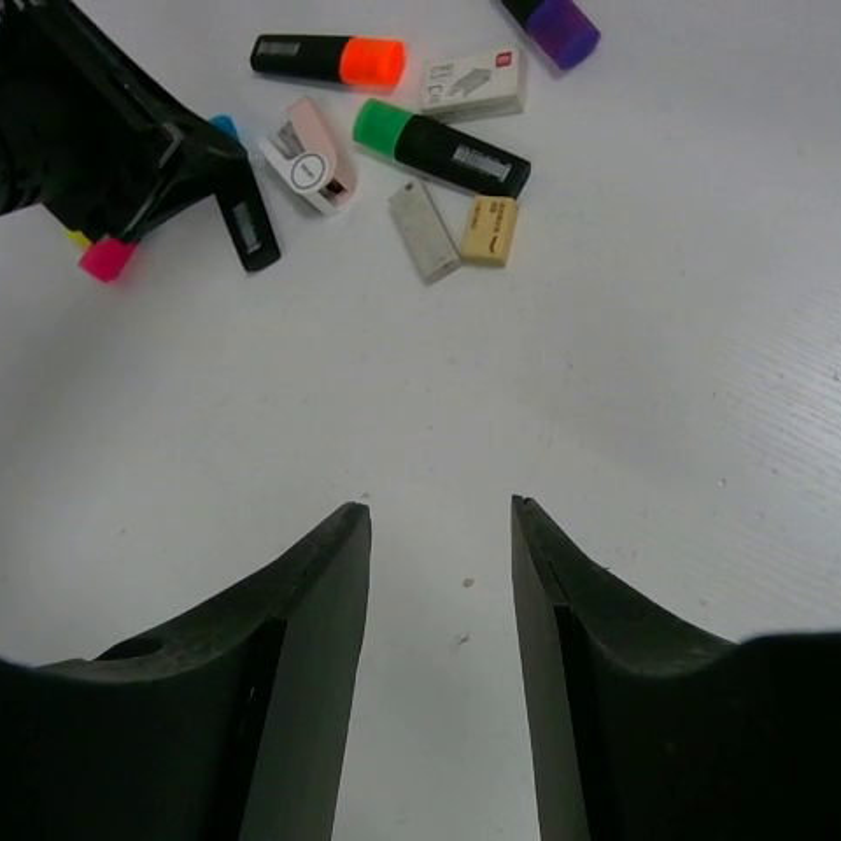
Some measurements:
Question: How far away is the tan eraser at (489,232) from the hand's fingertips?
1: 39cm
2: 23cm
Answer: 2

Question: How far in front of the end effector tip, along its axis, is the purple cap at (559,27)?
1: 5cm
2: 29cm
3: 9cm
4: 16cm
Answer: 2

Question: how far left or right do the fingers have to go to be in line with the purple cap at (559,27)
1: right: 5cm
2: left: 5cm
Answer: 1

